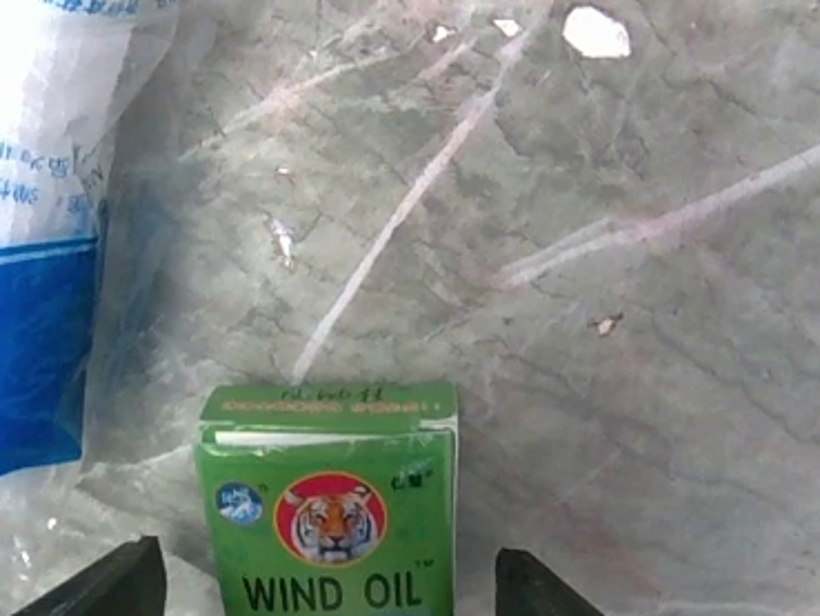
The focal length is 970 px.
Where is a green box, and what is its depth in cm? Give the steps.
Pixel: (325, 459)
Opposite edges: (216, 563), (454, 563)
Size in the image = 454 - 216 = 238 px
True size ≈ 3.3 cm
Distance from the camera = focal length · true size / size in the image = 970 · 3.3 / 238 = 13.4 cm
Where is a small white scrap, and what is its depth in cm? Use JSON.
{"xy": [594, 32], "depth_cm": 11.3}
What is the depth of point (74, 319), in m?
0.12
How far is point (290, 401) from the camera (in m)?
0.13
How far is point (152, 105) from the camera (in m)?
0.12
